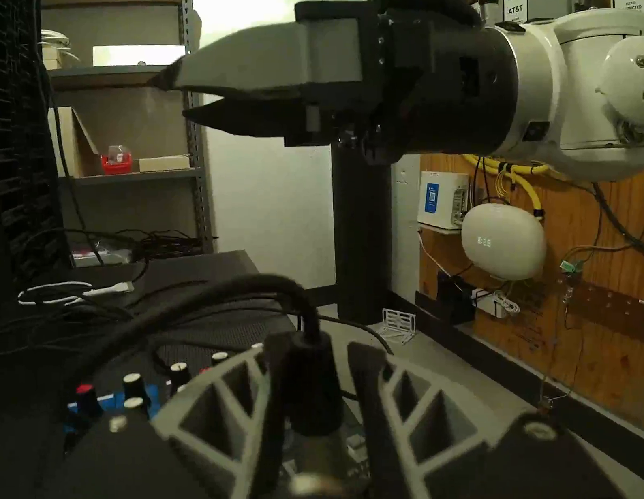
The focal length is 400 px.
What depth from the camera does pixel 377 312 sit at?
6.464ft

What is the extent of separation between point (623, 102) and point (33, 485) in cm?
38.9

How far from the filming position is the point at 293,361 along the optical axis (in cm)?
11.5

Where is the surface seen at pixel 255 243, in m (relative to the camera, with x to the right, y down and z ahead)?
(-0.324, -0.031, 1.931)

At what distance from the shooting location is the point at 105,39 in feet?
4.846

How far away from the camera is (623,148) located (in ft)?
0.673

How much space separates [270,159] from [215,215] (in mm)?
368

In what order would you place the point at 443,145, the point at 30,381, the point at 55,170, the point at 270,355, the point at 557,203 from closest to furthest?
the point at 270,355
the point at 443,145
the point at 30,381
the point at 55,170
the point at 557,203

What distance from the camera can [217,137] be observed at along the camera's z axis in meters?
1.753

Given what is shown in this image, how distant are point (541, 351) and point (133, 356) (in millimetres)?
1161

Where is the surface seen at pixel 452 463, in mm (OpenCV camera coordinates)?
(25, 41, 71)

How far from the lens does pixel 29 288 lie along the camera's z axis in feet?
1.647

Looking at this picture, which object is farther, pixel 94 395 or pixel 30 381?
pixel 30 381

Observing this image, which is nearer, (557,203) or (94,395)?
(94,395)

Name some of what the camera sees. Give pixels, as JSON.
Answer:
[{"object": "mixer", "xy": [130, 395]}]

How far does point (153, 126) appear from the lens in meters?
1.644

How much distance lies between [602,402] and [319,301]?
1.419 metres

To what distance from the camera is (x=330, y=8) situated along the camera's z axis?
146mm
